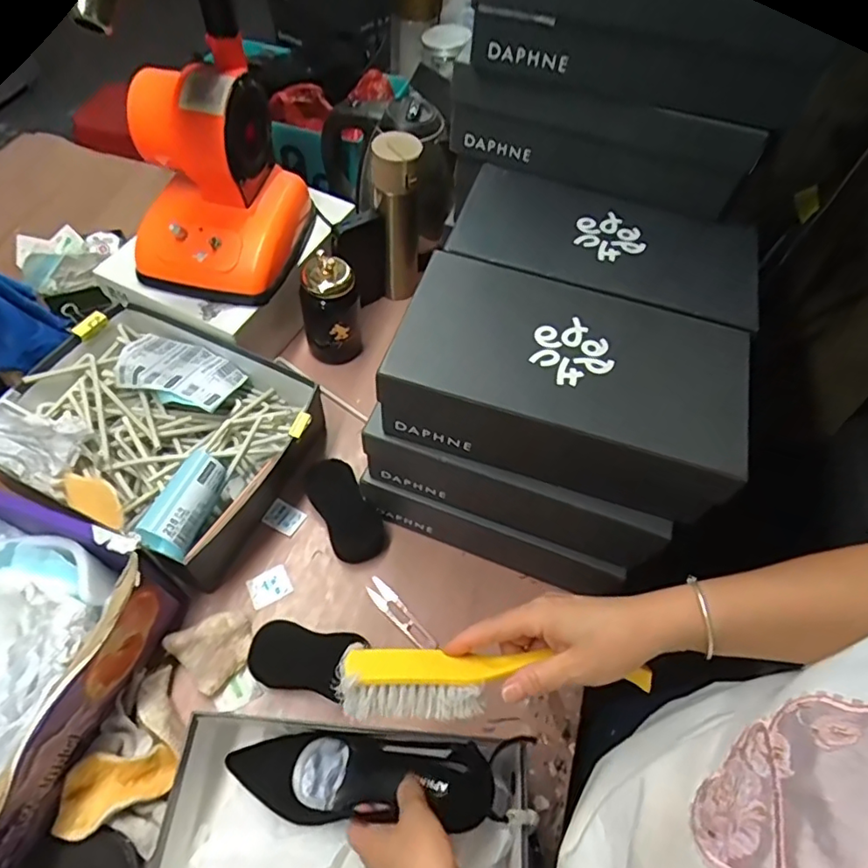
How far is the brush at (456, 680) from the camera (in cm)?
41.0
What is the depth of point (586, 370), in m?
0.465
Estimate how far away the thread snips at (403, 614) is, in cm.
63.4
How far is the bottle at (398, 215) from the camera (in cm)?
79.3
